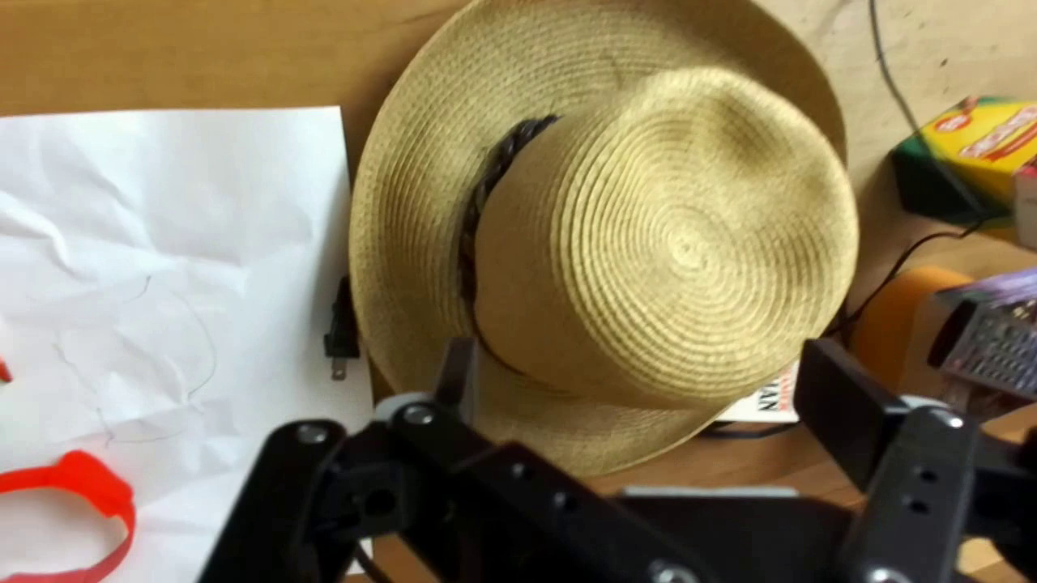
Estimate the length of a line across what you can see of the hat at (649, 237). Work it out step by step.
Real size ≈ 25.0 cm
Opposite edges: (350, 237), (857, 237)
Size in the image = 857 - 350 = 507 px
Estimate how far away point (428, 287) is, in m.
0.325
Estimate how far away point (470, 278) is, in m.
0.315
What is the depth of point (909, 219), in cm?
45.7
